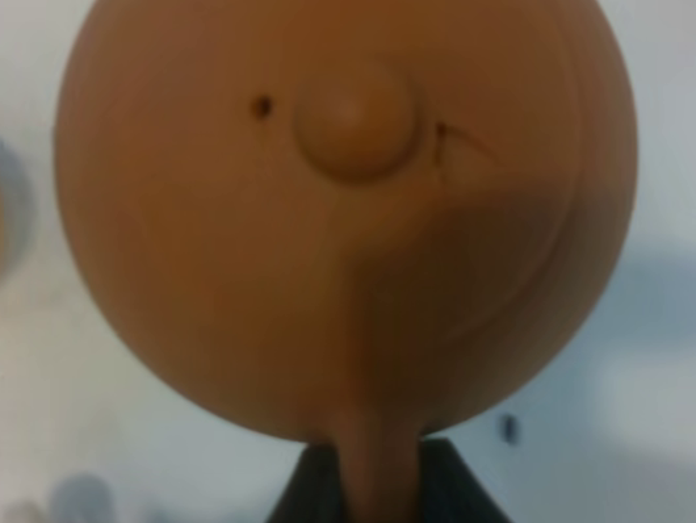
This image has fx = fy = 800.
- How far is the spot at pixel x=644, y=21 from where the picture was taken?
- 11.8 inches
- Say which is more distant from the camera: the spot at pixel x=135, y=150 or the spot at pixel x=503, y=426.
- The spot at pixel x=503, y=426
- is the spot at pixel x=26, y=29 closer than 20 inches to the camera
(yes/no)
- Yes
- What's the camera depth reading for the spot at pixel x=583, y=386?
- 10.1 inches
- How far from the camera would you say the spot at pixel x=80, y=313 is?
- 8.7 inches
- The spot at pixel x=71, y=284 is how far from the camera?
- 8.7 inches
